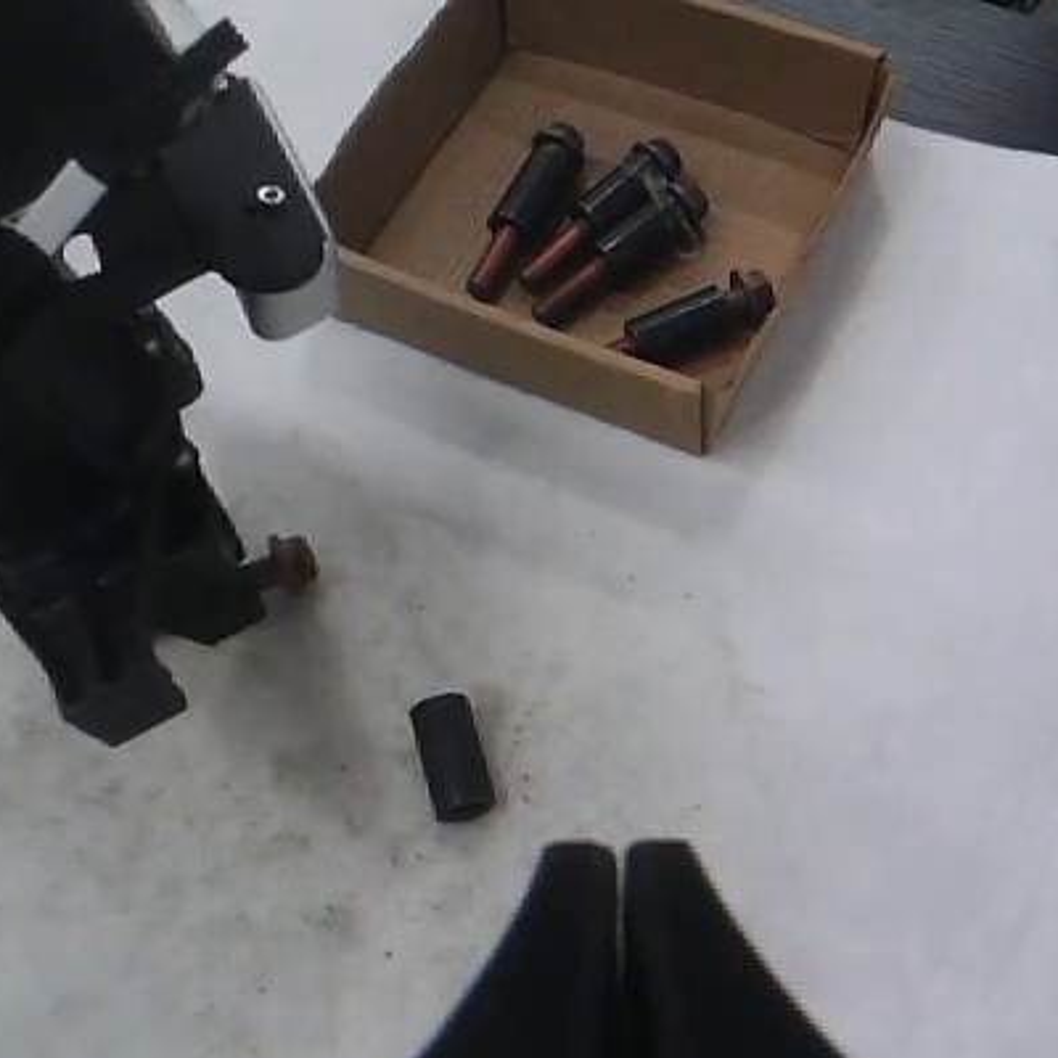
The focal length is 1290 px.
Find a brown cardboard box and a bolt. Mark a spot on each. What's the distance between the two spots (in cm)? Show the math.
Brown cardboard box: at (771, 104), depth ≈ 47.6 cm
Bolt: at (284, 569), depth ≈ 40.2 cm
Offset in the image plane ≈ 23.3 cm
Depth offset = 47.6 - 40.2 = 7.4 cm
Total distance = √(offset in the image plane² + depth offset²) = √(23.3² + 7.4²) = 24.4 cm
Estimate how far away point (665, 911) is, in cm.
10.0
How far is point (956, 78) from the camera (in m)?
0.49
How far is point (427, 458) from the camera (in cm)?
43.0
